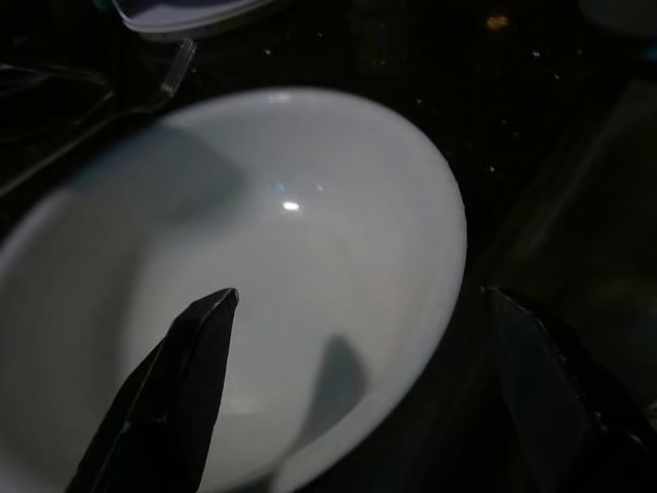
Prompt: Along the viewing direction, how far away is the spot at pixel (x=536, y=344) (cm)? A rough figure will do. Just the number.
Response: 8

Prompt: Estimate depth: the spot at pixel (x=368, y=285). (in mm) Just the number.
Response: 157

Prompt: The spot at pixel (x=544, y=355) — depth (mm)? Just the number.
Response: 79

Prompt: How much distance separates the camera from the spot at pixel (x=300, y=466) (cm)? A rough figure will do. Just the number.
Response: 9

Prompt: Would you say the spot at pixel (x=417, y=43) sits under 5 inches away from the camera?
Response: no

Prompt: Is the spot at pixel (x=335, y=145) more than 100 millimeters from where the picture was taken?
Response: yes

